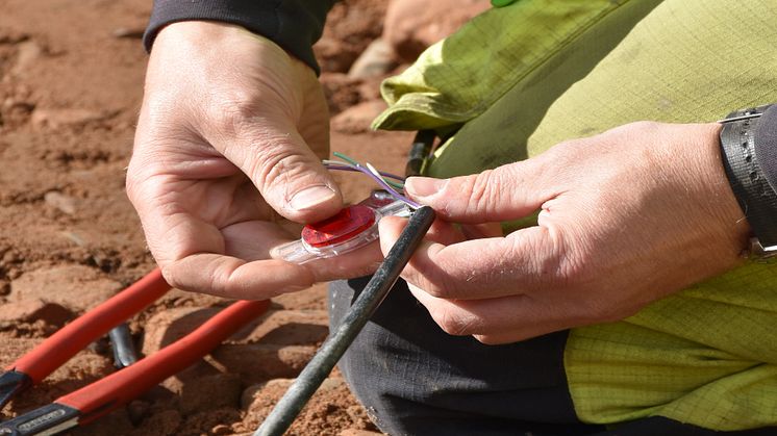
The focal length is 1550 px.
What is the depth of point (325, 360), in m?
0.462
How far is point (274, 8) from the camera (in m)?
0.638
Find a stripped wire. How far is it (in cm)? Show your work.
Position in the image: (373, 176)
Edge pixels: (324, 160), (420, 205)
Size in pixels = √((420 − 324)² + (205 − 160)²) = 106 px
Real size ≈ 3.9 cm
Distance from the camera = focal length × real size ÷ size in pixels = 1550 × 3.9 ÷ 106 = 57.0 cm
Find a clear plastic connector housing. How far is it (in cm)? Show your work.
Position in the image: (342, 230)
Edge pixels: (275, 258), (403, 202)
Size in pixels = √((403 − 275)² + (258 − 202)²) = 140 px
Real size ≈ 4.9 cm
Distance from the camera = focal length × real size ÷ size in pixels = 1550 × 4.9 ÷ 140 = 54.3 cm
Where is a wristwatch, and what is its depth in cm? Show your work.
Position in the image: (750, 178)
Edge pixels: (736, 110), (767, 258)
Size in pixels = √((767 − 736)² + (258 − 110)²) = 151 px
Real size ≈ 4.9 cm
Distance from the camera = focal length × real size ÷ size in pixels = 1550 × 4.9 ÷ 151 = 50.3 cm
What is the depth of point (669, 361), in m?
0.556
